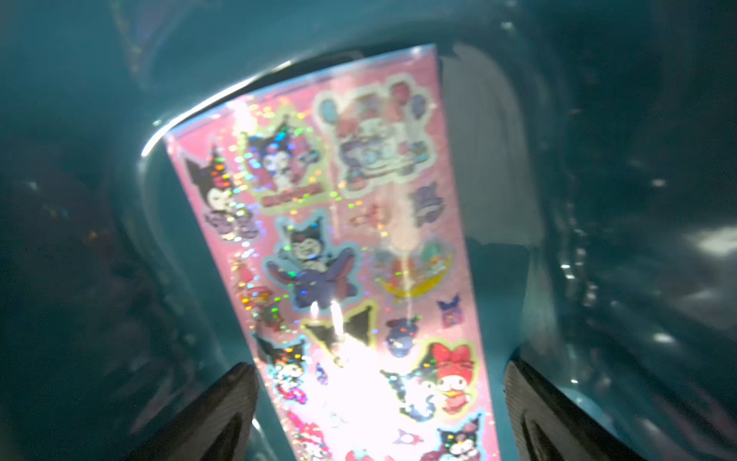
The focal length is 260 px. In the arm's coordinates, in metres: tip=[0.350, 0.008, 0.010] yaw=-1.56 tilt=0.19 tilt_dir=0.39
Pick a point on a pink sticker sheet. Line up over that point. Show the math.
Pink sticker sheet: pixel (313, 167)
Where the gripper would land: (376, 373)
Offset right in the picture ≈ -0.019 m
Offset up in the picture ≈ 0.070 m
Picture right, in the arm's axes = (cos(yaw), sin(yaw)) = (cos(-1.56), sin(-1.56)) = (0.011, -1.000)
Picture up, in the arm's axes = (-sin(yaw), cos(yaw)) = (1.000, 0.011)
Move = offset right * picture right + offset up * picture up = -0.019 * (0.011, -1.000) + 0.070 * (1.000, 0.011) = (0.070, 0.020) m
Target = tip + move = (0.350, 0.008) + (0.070, 0.020) = (0.420, 0.028) m
Distance to move = sqrt(0.070^2 + 0.020^2) = 0.073 m
Lined up already (within 0.02 m)? 0.073 >= 0.02, so no
